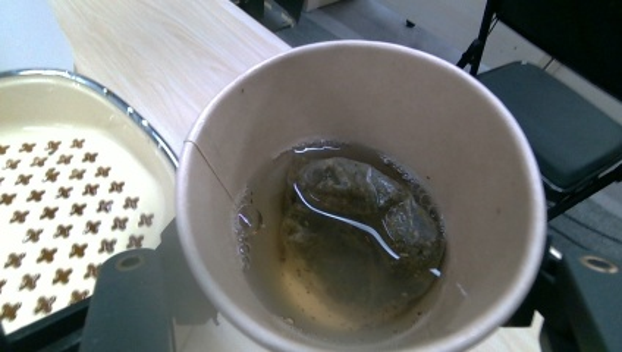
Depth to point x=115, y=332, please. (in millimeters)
approx. 50 millimeters

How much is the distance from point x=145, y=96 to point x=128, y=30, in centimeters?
approx. 13.2 centimeters

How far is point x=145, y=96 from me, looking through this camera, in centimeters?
approx. 33.8 centimeters

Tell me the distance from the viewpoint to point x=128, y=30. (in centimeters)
approx. 40.2 centimeters

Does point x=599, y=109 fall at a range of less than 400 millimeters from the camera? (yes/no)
no

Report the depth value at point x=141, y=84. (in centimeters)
approx. 34.8 centimeters

